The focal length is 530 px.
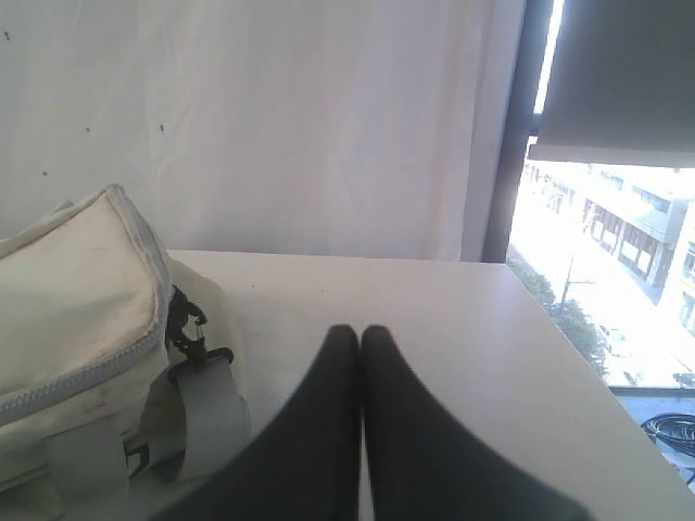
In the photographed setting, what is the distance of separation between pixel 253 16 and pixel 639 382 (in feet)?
5.146

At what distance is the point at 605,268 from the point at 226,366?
1.386m

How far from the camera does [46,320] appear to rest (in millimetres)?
359

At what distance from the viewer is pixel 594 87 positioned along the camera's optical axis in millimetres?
1032

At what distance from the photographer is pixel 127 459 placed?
36.4 centimetres

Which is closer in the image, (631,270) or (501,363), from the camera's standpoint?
(501,363)

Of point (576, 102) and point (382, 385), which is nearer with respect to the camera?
point (382, 385)

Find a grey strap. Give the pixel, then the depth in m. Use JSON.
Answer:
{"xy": [206, 418], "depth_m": 0.366}

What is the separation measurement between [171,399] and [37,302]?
117 mm

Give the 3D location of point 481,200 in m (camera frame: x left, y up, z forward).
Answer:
(-0.256, 0.071, 1.014)

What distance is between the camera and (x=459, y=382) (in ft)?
1.624

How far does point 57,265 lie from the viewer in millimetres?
425

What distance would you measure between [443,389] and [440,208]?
0.380 metres

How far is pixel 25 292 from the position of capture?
1.308 ft

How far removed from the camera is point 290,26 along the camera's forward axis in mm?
705

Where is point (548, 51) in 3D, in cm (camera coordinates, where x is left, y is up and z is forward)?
(-37.6, 34.5, 100.1)

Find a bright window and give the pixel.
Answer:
(608, 217)

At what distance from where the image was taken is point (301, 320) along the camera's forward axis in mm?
587

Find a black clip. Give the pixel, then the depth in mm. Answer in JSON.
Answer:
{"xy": [190, 321], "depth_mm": 440}
